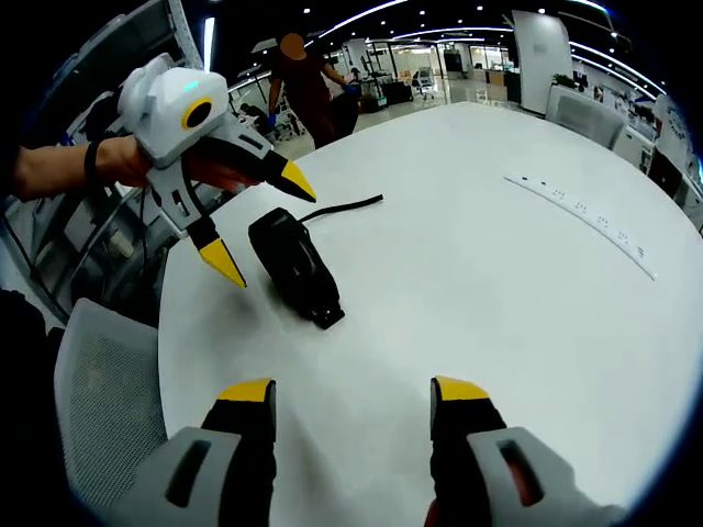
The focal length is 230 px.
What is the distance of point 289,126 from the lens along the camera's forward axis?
12.600 ft

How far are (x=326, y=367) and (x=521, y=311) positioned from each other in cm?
17.3

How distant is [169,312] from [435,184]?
460 millimetres

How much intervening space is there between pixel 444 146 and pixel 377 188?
0.202 m

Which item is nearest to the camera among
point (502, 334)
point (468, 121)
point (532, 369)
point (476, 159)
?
point (532, 369)

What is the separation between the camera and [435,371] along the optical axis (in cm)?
15.4

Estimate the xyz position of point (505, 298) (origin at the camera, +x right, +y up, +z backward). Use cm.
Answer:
(13.3, -2.3, -17.3)

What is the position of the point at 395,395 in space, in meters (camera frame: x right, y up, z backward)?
(0.030, -0.090, -0.151)

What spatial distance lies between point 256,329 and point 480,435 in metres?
0.221

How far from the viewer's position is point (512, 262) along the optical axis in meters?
0.194

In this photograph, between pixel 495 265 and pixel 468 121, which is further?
pixel 468 121

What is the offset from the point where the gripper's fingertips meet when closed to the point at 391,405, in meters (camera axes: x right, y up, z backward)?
(0.022, -0.035, -0.021)

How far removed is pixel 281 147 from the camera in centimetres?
357.5

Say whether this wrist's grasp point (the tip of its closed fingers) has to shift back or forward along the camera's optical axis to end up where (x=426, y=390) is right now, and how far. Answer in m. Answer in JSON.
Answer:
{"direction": "forward", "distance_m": 0.022}

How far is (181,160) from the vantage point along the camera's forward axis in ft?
0.443

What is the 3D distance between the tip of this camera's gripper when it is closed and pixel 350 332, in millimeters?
71

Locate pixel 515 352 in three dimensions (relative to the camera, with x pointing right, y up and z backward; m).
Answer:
(0.125, -0.063, -0.142)

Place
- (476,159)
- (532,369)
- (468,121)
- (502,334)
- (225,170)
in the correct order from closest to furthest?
(532,369) < (502,334) < (225,170) < (476,159) < (468,121)

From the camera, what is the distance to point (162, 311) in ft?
0.959

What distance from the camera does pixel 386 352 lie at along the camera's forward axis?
0.175 m

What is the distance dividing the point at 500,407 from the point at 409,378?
0.075 meters

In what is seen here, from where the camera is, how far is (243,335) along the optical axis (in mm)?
221

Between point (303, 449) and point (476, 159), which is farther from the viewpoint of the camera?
point (476, 159)

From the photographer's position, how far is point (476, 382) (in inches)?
5.48

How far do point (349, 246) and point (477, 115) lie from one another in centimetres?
65.7

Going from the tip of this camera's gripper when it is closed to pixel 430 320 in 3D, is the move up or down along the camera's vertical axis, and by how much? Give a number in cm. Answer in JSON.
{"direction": "up", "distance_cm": 2.2}
